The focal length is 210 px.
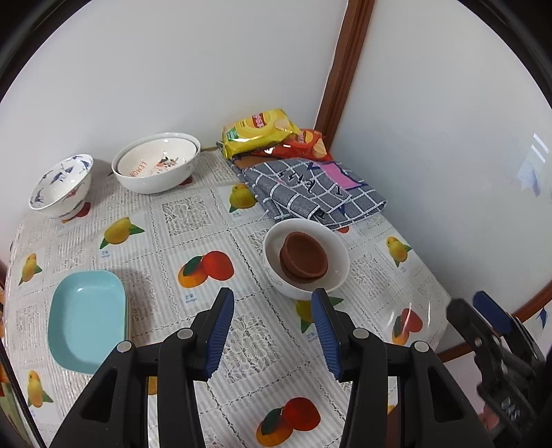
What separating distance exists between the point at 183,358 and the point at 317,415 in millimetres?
238

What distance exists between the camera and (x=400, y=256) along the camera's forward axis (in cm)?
39.3

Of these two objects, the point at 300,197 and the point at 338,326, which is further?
the point at 300,197

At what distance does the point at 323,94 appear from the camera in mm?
569

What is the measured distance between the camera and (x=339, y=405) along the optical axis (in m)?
0.204

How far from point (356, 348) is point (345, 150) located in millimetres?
702

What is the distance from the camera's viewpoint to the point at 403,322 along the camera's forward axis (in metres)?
0.295

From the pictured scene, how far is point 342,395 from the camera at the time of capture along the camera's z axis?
8.43 inches

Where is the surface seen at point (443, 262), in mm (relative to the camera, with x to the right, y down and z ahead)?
(467, 60, 441)

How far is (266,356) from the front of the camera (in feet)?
0.778

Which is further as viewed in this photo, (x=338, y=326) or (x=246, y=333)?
(x=246, y=333)

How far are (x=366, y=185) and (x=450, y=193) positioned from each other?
230 millimetres

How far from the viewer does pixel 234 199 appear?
0.402 meters

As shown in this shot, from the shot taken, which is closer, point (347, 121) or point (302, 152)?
point (302, 152)

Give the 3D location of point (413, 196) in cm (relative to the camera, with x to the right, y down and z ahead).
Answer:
(38.7, -12.0, 48.1)

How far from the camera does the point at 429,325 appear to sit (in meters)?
0.295

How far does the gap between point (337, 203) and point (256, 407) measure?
1.226ft

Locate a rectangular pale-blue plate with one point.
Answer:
(86,317)

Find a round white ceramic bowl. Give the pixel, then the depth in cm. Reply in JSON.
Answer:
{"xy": [336, 276], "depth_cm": 28.4}
